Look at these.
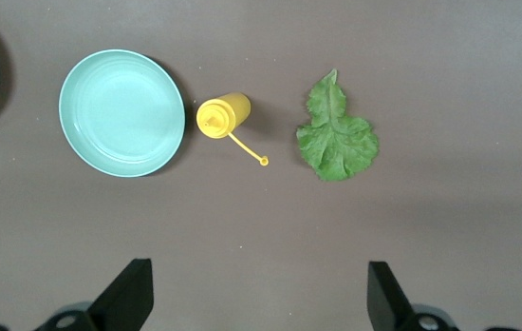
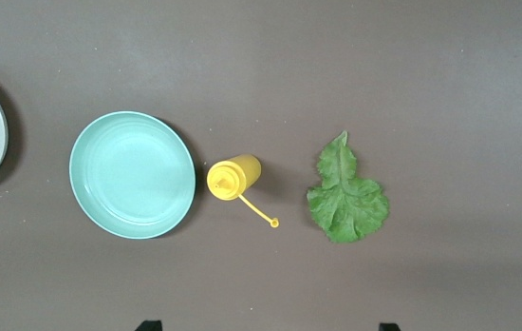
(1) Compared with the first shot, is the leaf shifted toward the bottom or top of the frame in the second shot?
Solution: Bottom
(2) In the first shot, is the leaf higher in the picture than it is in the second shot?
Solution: Yes
